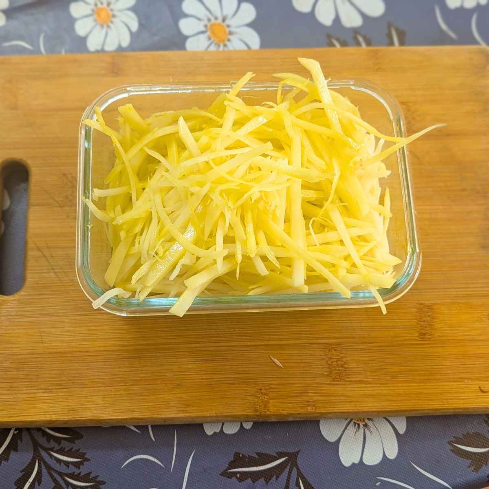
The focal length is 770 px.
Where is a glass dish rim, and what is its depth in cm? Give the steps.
Pixel: (241, 300)
Edge pixels: (78, 210), (415, 227)
Size in the image = √((415 − 78)² + (227 − 210)²) = 337 px
Physical size ≈ 17.0 cm
Depth = focal length × physical size / size in the image = 770 × 17.0 / 337 = 38.8 cm
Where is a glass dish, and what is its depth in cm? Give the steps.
Pixel: (203, 97)
Edge pixels: (78, 194), (411, 204)
Size in the image = √((411 − 78)² + (204 − 194)²) = 333 px
Physical size ≈ 17.2 cm
Depth = focal length × physical size / size in the image = 770 × 17.2 / 333 = 39.8 cm
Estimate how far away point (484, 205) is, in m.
0.433
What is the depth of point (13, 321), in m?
0.412
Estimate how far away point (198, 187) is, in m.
0.362
